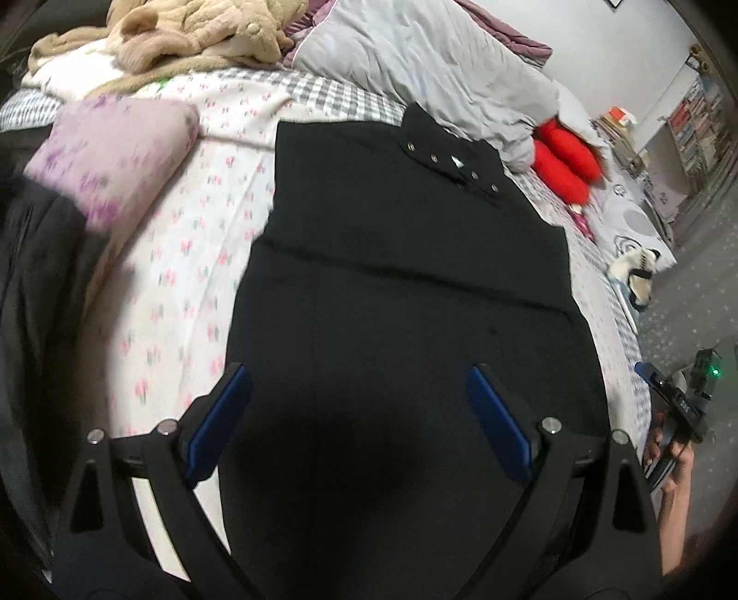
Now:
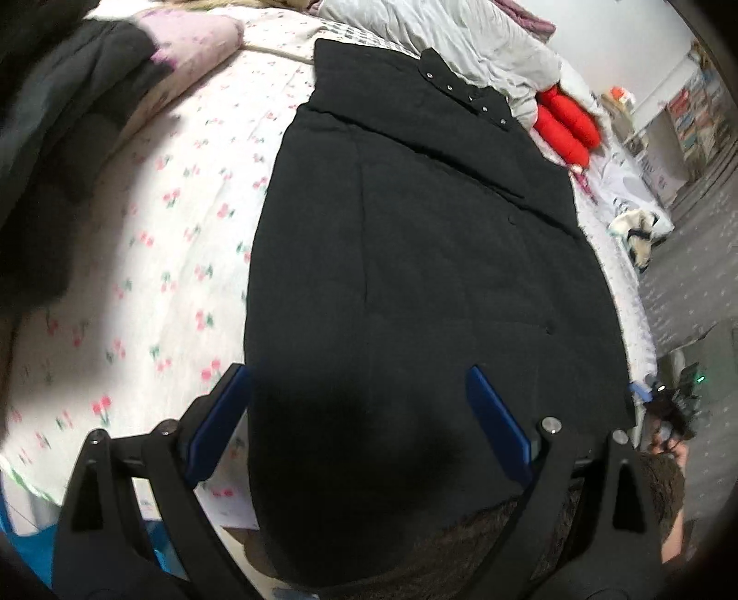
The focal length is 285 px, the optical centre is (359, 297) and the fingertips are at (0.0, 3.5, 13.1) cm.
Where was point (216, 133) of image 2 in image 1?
[170, 296]
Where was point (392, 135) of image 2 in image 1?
[357, 262]
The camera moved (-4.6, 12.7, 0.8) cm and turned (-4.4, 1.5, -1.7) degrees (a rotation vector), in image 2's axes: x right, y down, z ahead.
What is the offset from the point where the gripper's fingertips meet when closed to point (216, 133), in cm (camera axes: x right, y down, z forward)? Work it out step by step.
In image 1: (170, 296)
Lens distortion: too large to triangulate
Depth ~ 20.3 cm
Right of the camera ~ -13.0 cm
Down from the camera ~ -14.8 cm
From the fingertips = (right, down, depth) - fingertips = (-13.0, -14.8, 20.3) - (0.0, 3.5, 13.1) = (-13.0, -18.3, 7.2) cm
Between the fingers? no
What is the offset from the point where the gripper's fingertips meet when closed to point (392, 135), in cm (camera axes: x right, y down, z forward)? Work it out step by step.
In image 1: (357, 262)
Lens distortion: too large to triangulate
Depth ~ 27.3 cm
Right of the camera ~ 3.6 cm
Down from the camera ~ -17.6 cm
From the fingertips = (right, down, depth) - fingertips = (3.6, -17.6, 27.3) - (0.0, 3.5, 13.1) = (3.6, -21.1, 14.2) cm
Between the fingers? no
